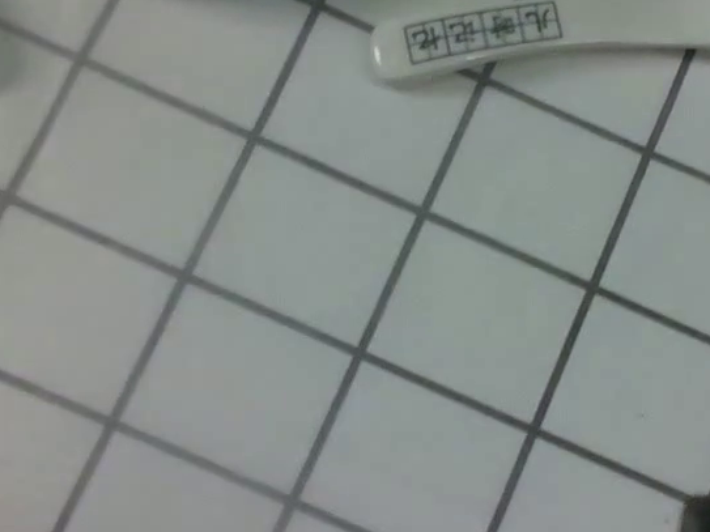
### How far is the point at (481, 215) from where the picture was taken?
12.1 inches.

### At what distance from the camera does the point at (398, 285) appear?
12.0 inches.

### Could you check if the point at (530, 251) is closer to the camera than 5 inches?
No.

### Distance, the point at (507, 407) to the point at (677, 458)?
1.8 inches.

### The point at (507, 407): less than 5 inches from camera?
No.

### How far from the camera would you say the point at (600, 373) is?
11.8 inches.

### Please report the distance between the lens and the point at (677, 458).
11.6 inches.

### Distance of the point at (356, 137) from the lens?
12.3 inches.

